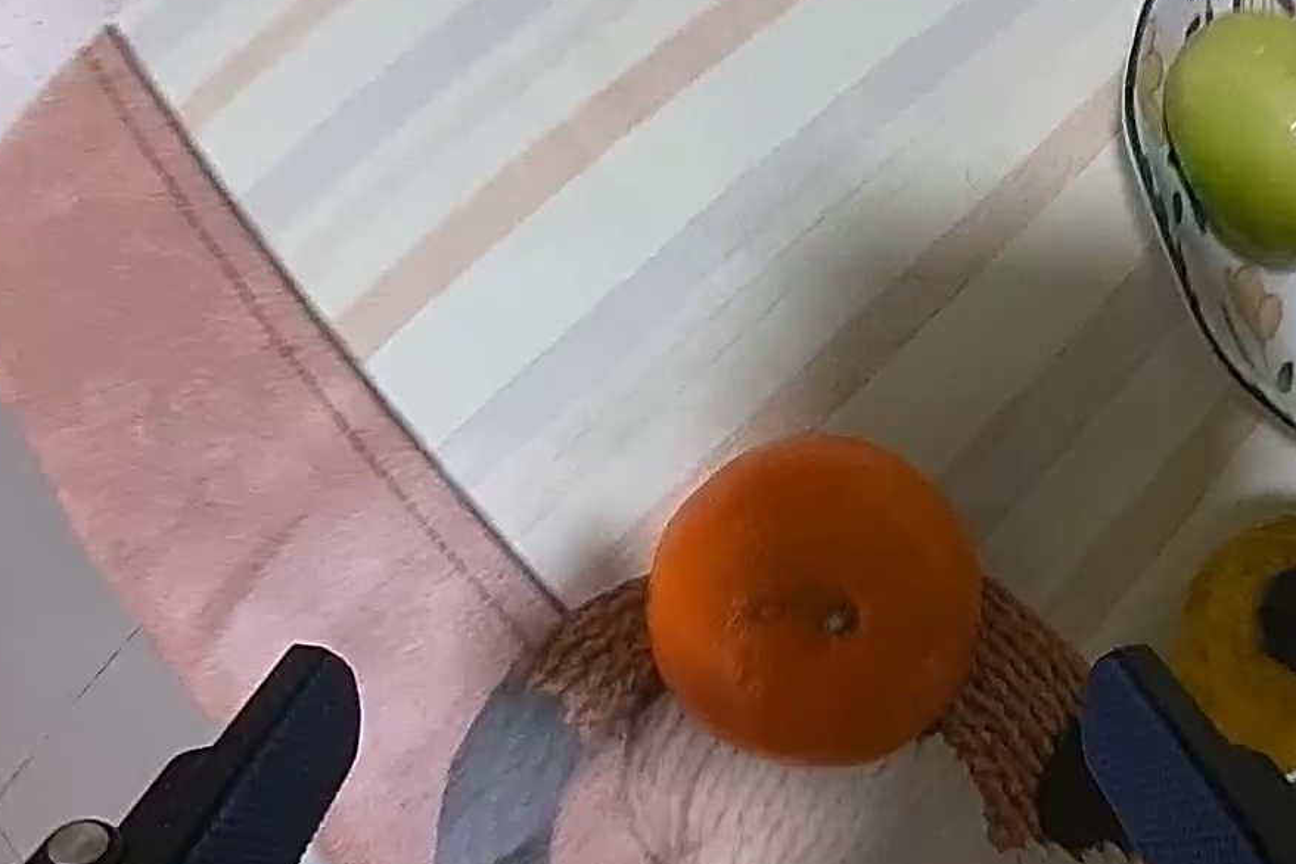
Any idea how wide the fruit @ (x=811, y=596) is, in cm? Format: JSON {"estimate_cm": 5.9}
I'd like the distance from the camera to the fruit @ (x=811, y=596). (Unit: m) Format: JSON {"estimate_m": 0.146}
